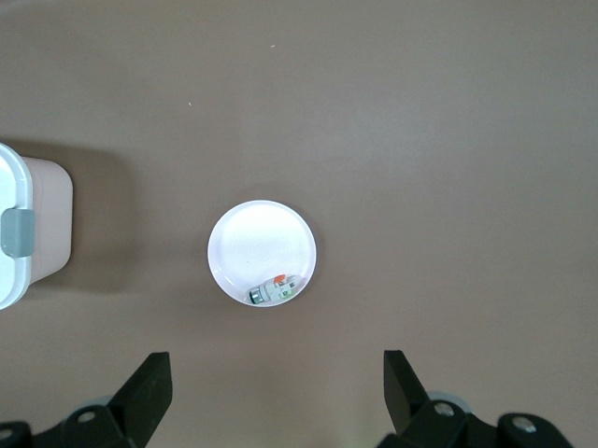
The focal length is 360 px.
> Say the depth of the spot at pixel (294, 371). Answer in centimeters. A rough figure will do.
approx. 66 centimeters
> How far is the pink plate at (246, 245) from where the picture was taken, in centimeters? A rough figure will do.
approx. 63 centimeters
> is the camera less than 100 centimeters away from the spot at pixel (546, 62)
yes
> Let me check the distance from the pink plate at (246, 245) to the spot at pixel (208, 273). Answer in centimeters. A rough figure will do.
approx. 8 centimeters
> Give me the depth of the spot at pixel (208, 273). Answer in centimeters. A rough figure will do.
approx. 64 centimeters
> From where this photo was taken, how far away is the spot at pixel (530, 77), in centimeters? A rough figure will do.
approx. 59 centimeters
